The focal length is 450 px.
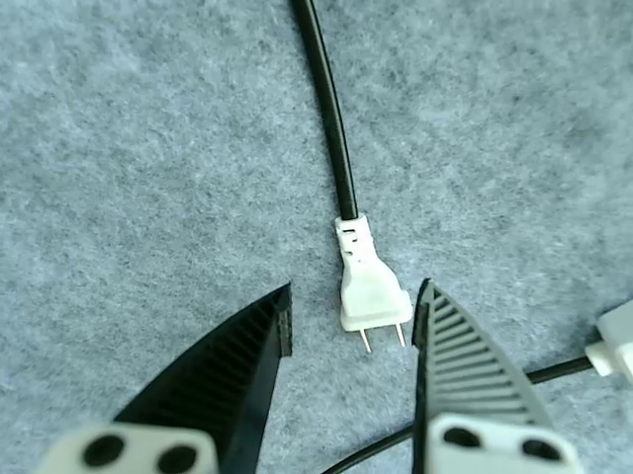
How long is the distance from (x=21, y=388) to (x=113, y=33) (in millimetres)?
156

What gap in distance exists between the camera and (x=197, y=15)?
0.373 ft

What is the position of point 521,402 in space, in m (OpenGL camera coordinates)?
(0.039, -0.031, -0.084)

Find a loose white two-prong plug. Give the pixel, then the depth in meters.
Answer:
[374, 287], 0.148 meters

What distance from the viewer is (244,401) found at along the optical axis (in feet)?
0.289

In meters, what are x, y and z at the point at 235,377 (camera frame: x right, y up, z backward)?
(-0.017, -0.029, -0.095)

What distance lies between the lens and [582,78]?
0.116m

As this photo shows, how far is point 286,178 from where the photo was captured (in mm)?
135

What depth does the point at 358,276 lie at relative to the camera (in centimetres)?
14.6

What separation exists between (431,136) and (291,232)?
5.2 cm

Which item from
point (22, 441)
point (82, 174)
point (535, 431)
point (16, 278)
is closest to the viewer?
point (535, 431)

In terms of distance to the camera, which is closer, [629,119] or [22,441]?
[629,119]

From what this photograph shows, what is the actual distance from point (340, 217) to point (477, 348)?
5.8cm

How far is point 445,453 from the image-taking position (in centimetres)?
7.2

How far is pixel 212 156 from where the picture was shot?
0.132 meters

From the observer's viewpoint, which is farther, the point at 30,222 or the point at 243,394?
the point at 30,222

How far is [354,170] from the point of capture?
0.435 feet
